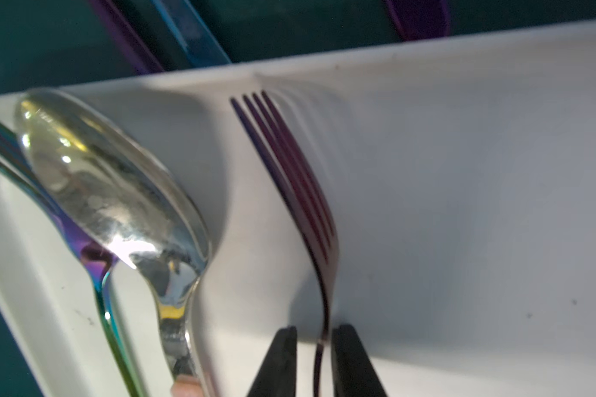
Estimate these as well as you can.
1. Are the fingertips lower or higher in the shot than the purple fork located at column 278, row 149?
Lower.
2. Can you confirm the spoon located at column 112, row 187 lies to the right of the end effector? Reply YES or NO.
NO.
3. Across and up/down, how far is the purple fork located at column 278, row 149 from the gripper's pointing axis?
Left: 0.8 centimeters and up: 6.3 centimeters.
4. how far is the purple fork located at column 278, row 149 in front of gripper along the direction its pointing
1.1 centimeters.
